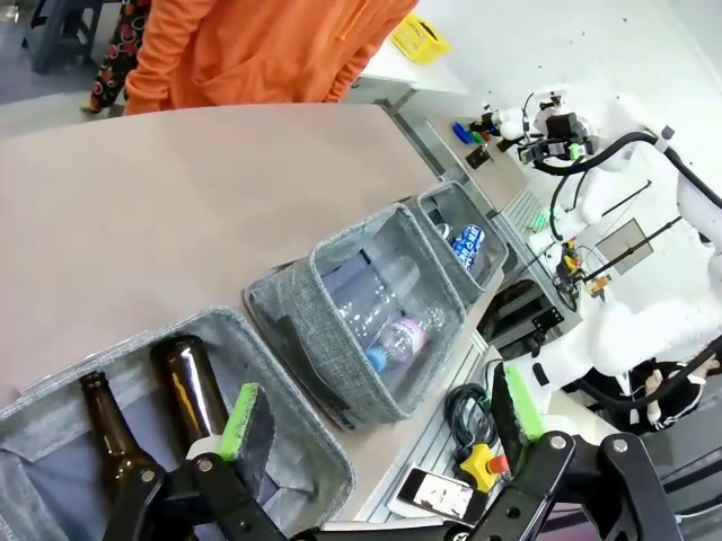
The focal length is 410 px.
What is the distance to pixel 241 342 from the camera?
37.6 centimetres

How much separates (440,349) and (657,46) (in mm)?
3318

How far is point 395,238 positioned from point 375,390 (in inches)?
11.99

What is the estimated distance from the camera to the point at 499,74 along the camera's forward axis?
3.04 m

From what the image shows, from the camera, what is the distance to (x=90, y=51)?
58.28 inches

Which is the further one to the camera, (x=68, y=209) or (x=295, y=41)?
(x=295, y=41)

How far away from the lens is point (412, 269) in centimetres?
67.0

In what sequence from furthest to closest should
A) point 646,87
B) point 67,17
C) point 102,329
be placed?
point 646,87 → point 67,17 → point 102,329

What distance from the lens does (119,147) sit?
1.471ft

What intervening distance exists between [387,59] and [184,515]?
1.84 m

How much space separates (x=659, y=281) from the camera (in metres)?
2.90

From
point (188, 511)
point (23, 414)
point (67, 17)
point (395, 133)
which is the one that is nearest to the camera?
point (188, 511)

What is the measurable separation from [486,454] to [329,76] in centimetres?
88.4

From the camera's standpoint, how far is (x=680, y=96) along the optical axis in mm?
2269

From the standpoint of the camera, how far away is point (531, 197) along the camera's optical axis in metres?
2.55

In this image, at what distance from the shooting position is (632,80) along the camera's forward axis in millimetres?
2456

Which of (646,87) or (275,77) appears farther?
(646,87)

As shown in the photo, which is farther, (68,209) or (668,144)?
(668,144)

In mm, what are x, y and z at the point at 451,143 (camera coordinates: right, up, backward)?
(445, 658, -1923)

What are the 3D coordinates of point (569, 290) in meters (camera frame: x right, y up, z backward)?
(1.075, -0.070, -1.941)

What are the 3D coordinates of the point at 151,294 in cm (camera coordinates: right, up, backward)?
(-22.3, -1.9, -39.6)

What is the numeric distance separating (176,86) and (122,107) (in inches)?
44.56

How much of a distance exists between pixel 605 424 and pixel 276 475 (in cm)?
121.8
